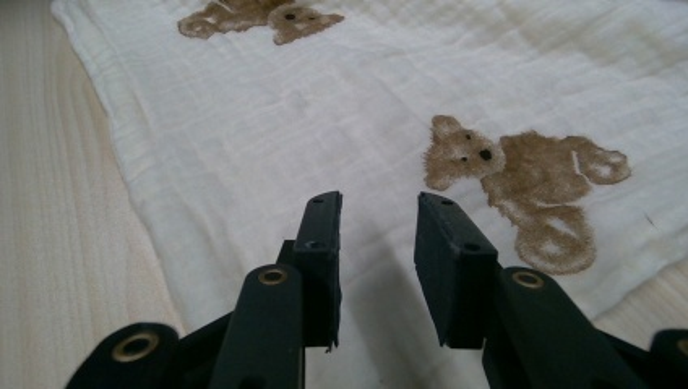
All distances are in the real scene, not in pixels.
Based on this photo, what's the distance between the spot at pixel (390,333) and the spot at pixel (153,201)? Reply in plain English. About 0.106 metres, straight-line.
Please compare the spot at pixel (103,29) and the spot at pixel (153,201) and say which is nearer to the camera. Reply in plain English. The spot at pixel (153,201) sits closer.
What's the depth to the spot at pixel (129,243)? Reply in plain English. Close to 0.135 metres.
distance camera the spot at pixel (604,310)
Reply in plain English. Roughly 0.115 metres.
Which of the spot at pixel (395,122) and the spot at pixel (390,333) is the camera farther from? Reply in plain English. The spot at pixel (395,122), it's more distant.
Work out how far the spot at pixel (395,122) is from the spot at pixel (252,140). Reply in plain English. I get 0.064 metres.
